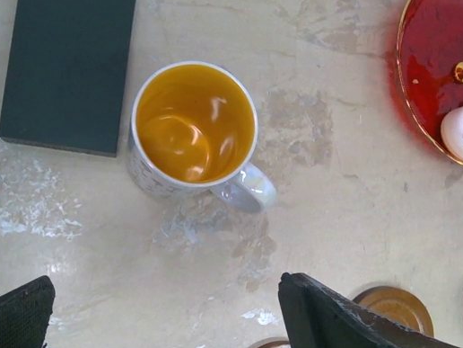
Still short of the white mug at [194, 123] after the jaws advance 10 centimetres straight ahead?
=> Yep
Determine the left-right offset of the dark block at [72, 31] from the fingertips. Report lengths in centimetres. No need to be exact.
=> For the dark block at [72, 31]: 10 centimetres to the left.
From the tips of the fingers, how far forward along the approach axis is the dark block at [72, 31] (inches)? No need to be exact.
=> Around 11 inches to go.
